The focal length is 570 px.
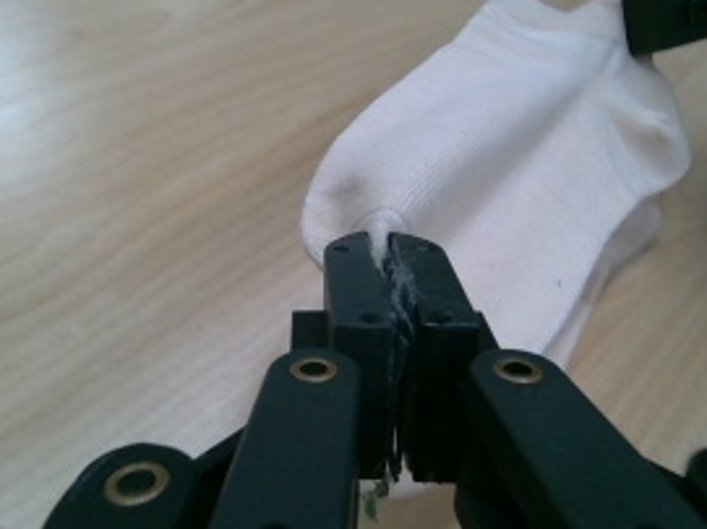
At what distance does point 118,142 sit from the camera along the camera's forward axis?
201 mm

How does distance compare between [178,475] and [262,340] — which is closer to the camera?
[178,475]

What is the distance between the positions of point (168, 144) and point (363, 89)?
3.81 inches

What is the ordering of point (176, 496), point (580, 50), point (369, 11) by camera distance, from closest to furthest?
point (176, 496)
point (580, 50)
point (369, 11)

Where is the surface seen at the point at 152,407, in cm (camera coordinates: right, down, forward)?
(-5.3, 3.8, 14.6)

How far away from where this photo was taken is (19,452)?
131 millimetres

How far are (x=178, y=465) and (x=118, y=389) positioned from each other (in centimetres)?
9.7

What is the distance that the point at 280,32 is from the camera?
27.4 cm

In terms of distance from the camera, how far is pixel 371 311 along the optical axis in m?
0.09

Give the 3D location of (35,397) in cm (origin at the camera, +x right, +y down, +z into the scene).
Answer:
(-8.1, 3.4, 13.9)

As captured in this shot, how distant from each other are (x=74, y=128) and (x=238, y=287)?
0.09 meters

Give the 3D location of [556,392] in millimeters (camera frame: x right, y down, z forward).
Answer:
(25, 16, 72)

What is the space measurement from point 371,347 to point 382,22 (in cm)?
26.2

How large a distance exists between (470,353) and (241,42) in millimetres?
222

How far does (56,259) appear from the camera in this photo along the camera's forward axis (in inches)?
6.51

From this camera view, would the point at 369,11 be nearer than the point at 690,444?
No

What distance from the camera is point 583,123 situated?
193 mm

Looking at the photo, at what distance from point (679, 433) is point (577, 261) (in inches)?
2.56

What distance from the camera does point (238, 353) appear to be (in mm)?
162

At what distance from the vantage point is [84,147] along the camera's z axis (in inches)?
7.72

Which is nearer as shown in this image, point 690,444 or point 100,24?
point 690,444

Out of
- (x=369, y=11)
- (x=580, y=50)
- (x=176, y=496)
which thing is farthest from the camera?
(x=369, y=11)

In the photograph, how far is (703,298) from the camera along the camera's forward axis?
0.23 m
